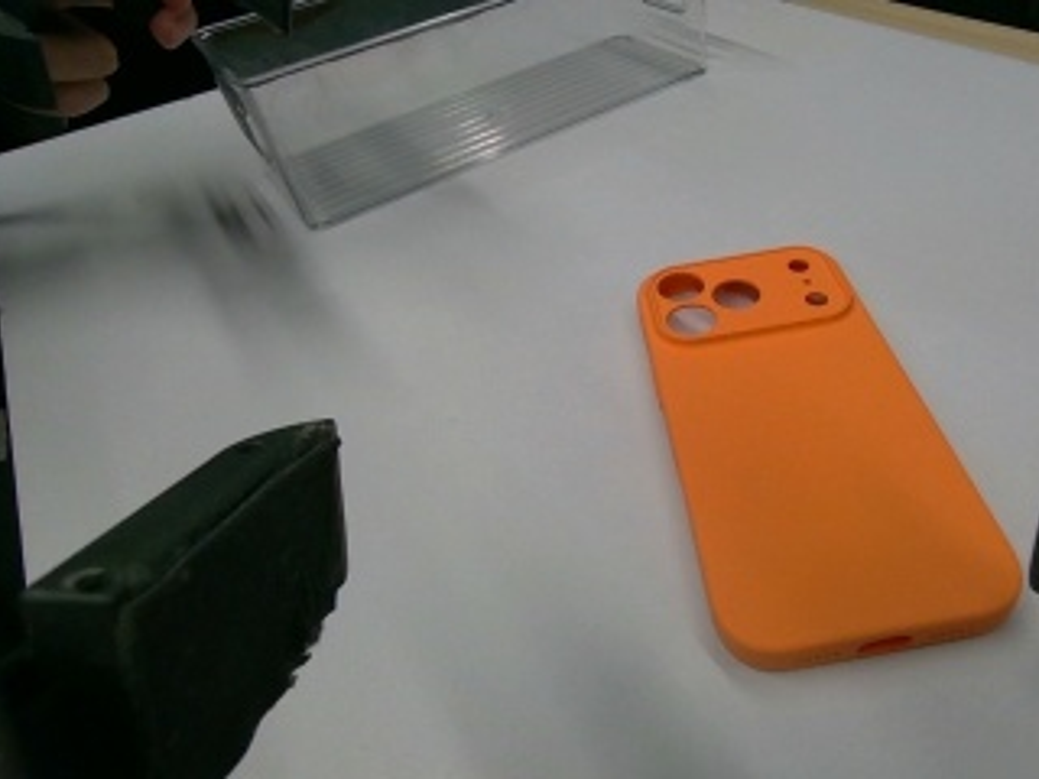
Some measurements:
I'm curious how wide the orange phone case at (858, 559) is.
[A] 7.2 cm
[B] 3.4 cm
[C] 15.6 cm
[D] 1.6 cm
[A] 7.2 cm
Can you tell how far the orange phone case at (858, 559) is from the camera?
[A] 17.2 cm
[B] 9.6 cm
[A] 17.2 cm
